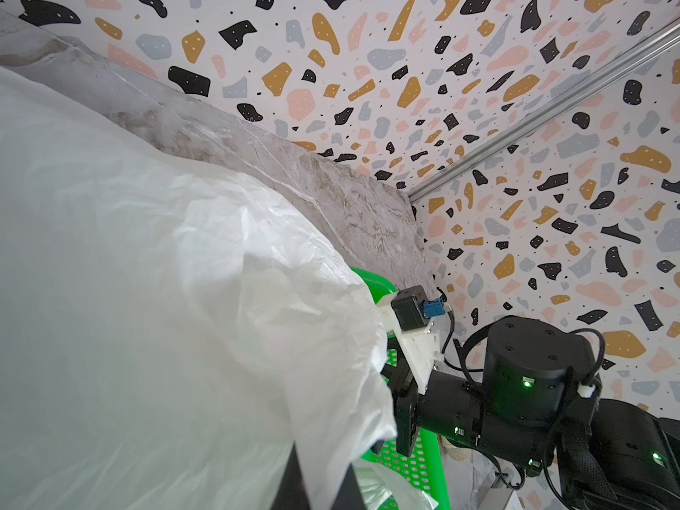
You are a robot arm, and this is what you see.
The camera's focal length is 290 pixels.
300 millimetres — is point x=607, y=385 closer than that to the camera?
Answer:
nope
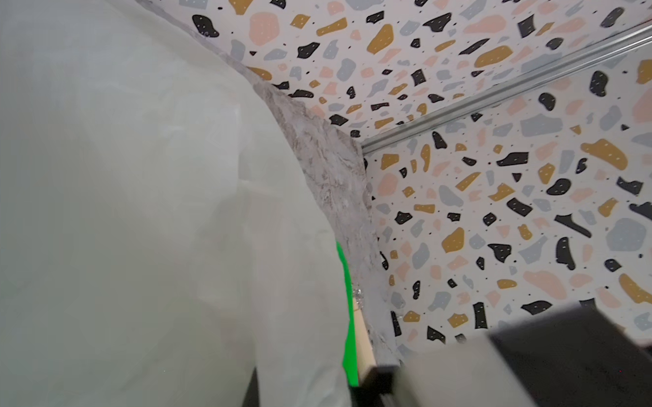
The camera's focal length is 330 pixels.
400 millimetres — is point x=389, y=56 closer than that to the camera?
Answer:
nope
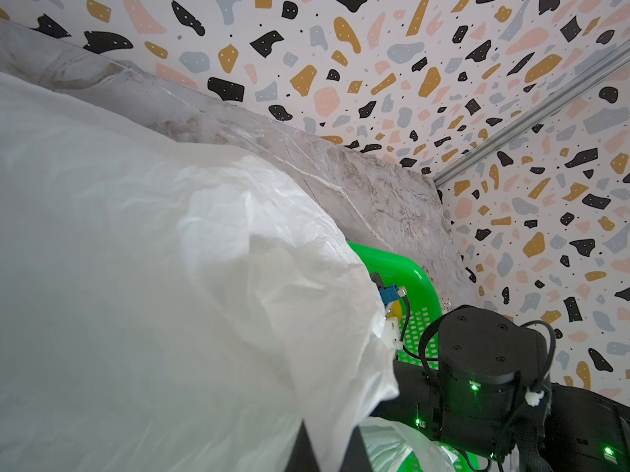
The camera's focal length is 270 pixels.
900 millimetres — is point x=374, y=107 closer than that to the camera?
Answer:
yep
